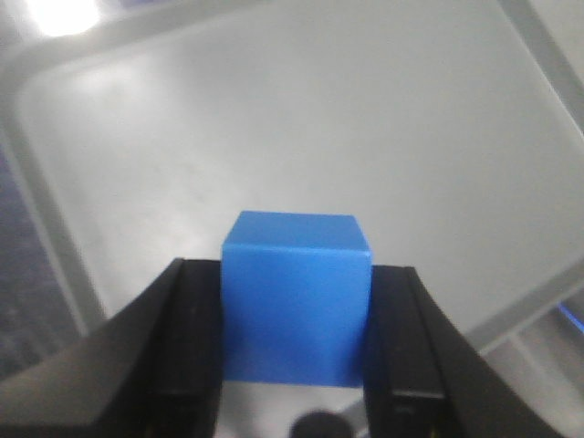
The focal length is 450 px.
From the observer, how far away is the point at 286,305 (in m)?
0.100

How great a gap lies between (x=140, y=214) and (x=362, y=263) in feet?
0.549

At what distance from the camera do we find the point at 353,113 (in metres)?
0.279

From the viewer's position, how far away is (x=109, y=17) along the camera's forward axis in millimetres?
241

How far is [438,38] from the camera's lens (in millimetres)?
305

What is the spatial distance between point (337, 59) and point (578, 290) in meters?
0.205

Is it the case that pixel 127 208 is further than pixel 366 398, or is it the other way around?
pixel 127 208

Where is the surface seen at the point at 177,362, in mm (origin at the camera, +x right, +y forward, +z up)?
(-18, 80, -29)

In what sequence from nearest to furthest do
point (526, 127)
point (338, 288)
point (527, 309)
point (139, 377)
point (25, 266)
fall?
point (139, 377) → point (338, 288) → point (25, 266) → point (527, 309) → point (526, 127)

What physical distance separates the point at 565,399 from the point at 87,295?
269 millimetres

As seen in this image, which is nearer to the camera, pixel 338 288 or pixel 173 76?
pixel 338 288

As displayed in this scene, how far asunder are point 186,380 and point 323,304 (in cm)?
3.5

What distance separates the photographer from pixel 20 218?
22.7 centimetres

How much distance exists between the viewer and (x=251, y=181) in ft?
0.836

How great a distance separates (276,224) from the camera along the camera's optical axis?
117mm

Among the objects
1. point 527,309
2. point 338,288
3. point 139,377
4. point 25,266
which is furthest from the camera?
point 527,309

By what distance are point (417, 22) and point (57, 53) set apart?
223mm

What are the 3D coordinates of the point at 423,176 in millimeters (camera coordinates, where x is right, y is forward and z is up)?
(89, 279, 14)

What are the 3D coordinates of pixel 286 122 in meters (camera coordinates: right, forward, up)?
(0.004, 0.268, 0.046)

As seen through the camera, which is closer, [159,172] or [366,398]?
[366,398]

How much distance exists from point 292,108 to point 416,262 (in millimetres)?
117

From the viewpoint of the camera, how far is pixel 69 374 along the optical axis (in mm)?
66

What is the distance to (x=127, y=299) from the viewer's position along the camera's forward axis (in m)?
0.226
